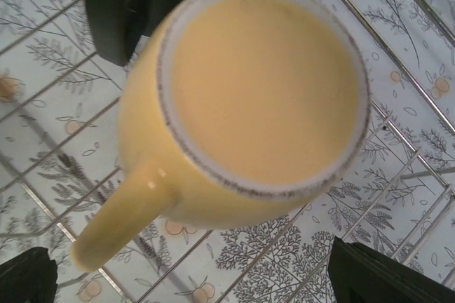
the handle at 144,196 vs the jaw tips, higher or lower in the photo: Higher
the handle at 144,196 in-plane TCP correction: Left by 1.4 centimetres, up by 2.8 centimetres
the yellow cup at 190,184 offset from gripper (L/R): Left by 0.2 centimetres
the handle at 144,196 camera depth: 8.0 centimetres
